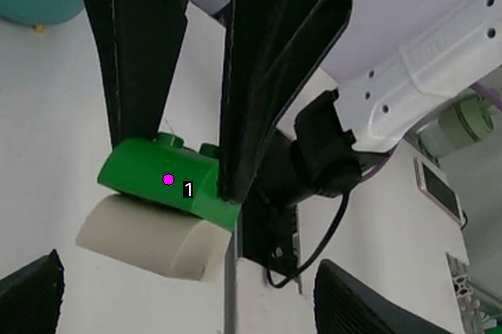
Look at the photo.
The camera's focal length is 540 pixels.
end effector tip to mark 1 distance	2.5 cm
